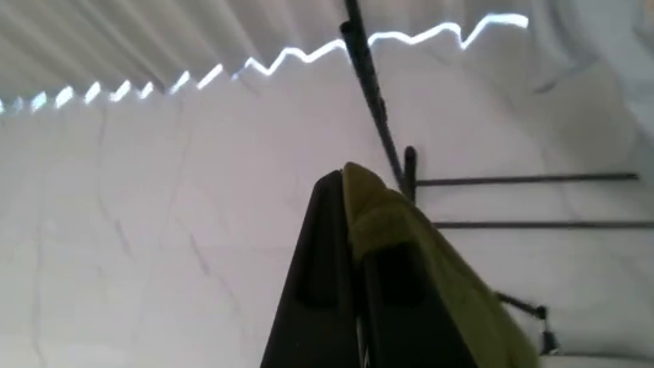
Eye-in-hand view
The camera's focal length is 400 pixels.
please estimate depth for the spot at pixel <148, 73>
1: 3 feet 2: 4 feet 3: 6 feet 4: 9 feet
Answer:
3: 6 feet
Pick the nearer of the spot at pixel <496, 102> and the spot at pixel <261, 33>.
1: the spot at pixel <496, 102> 2: the spot at pixel <261, 33>
Answer:
1: the spot at pixel <496, 102>
How far away does the spot at pixel <237, 228> sit from the point where this was shot?
1: 9 feet 2: 16 feet 3: 5 feet
Answer:
3: 5 feet
